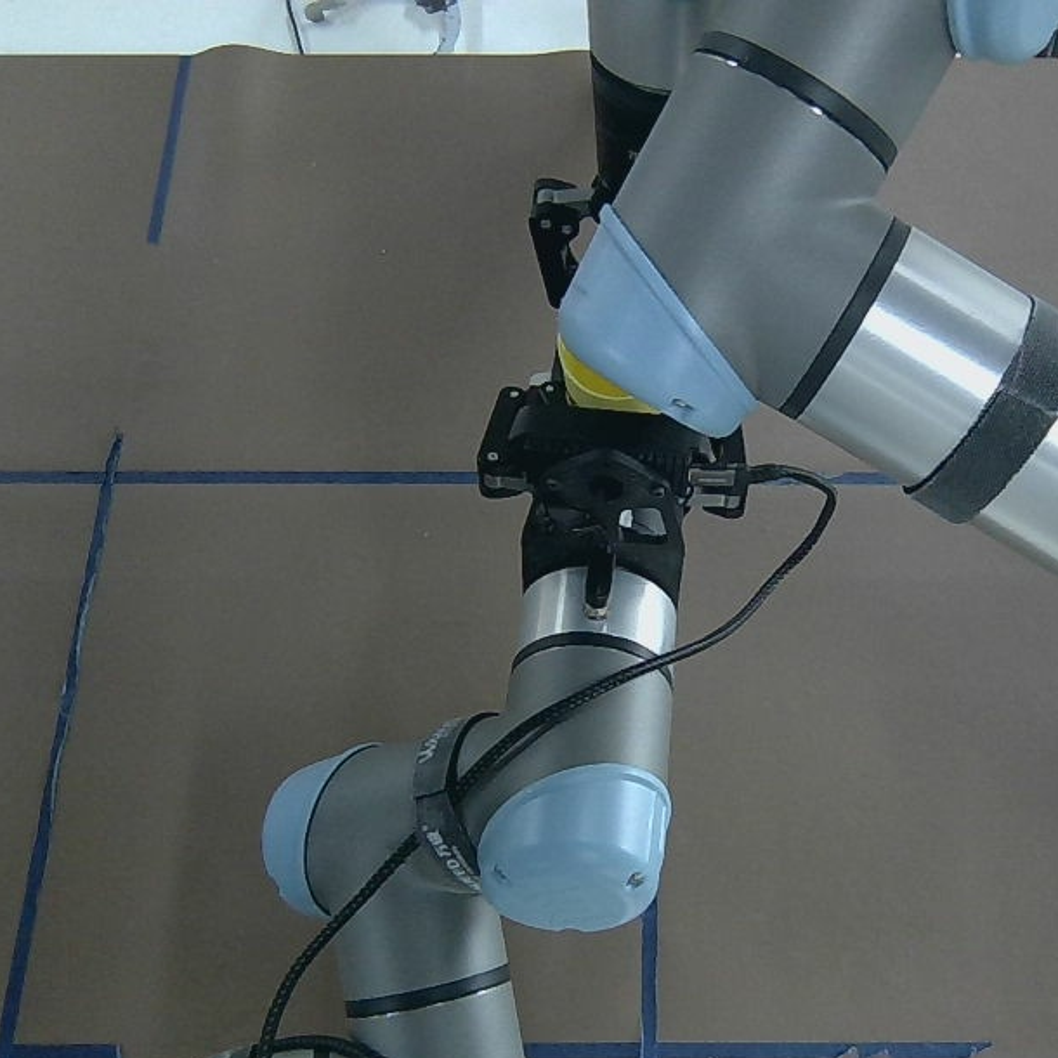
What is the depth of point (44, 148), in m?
1.000
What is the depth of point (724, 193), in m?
0.378
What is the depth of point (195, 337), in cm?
93.6
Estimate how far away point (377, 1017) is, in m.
0.529
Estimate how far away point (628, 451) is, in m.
0.522
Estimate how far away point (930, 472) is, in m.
0.405
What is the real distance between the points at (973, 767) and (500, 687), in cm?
32.8
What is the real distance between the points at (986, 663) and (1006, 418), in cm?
48.5
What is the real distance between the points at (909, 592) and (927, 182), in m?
0.364
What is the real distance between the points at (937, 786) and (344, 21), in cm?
94.8
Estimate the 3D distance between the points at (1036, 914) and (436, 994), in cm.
42.9
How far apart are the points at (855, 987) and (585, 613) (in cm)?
36.4
